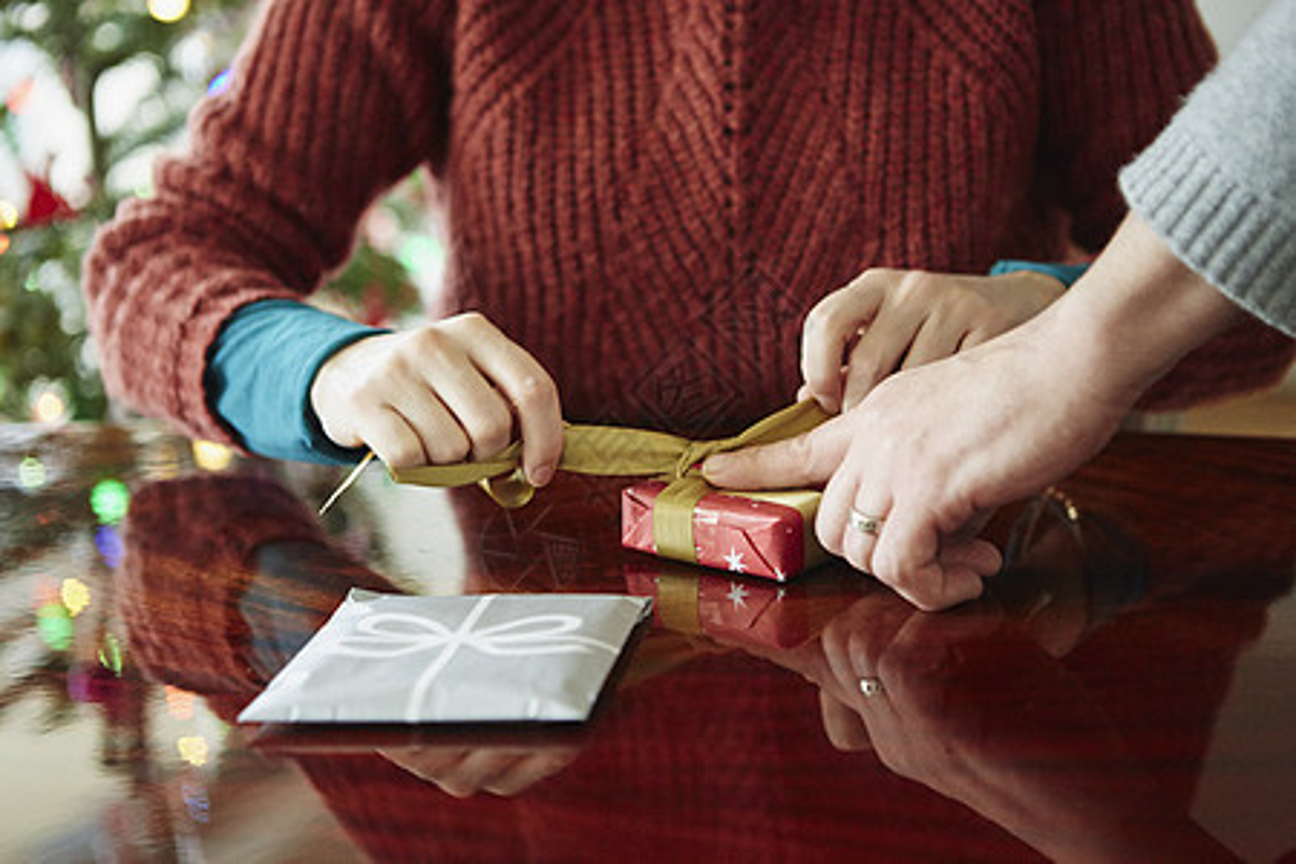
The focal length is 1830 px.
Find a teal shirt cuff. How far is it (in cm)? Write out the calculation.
Pixel: (277, 378)
Opposite edges: (275, 300), (280, 456)
Span in the image = √((280 − 275)² + (456 − 300)²) = 156 px
Physical span ≈ 8.5 cm
Distance from the camera = focal length × physical span / span in the image = 1830 × 8.5 / 156 = 99.7 cm
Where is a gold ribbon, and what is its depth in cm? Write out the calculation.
Pixel: (629, 465)
Opposite edges: (398, 482), (825, 419)
Span in the image = √((825 − 398)² + (482 − 419)²) = 432 px
Physical span ≈ 21.2 cm
Distance from the camera = focal length × physical span / span in the image = 1830 × 21.2 / 432 = 89.8 cm
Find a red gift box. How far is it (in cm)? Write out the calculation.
Pixel: (735, 531)
Opposite edges: (623, 516), (816, 540)
Span in the image = √((816 − 623)² + (540 − 516)²) = 194 px
Physical span ≈ 8.8 cm
Distance from the camera = focal length × physical span / span in the image = 1830 × 8.8 / 194 = 83.0 cm
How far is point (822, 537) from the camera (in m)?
0.822
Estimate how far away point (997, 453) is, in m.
0.778
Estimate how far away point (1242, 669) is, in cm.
72.4
